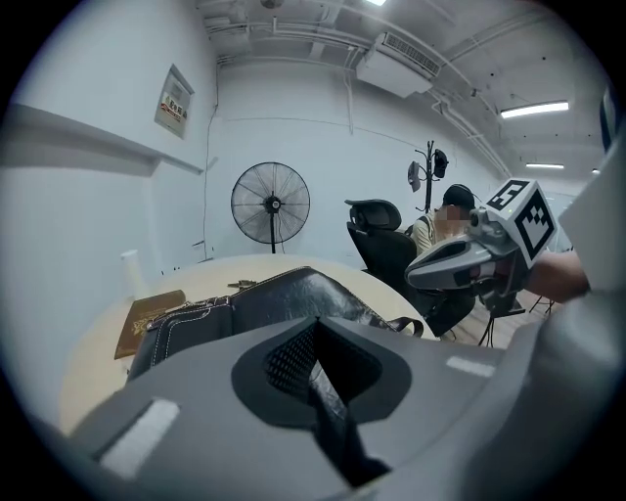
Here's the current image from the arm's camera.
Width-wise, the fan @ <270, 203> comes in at 743 millimetres.
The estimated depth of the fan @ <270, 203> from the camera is 1304 millimetres.
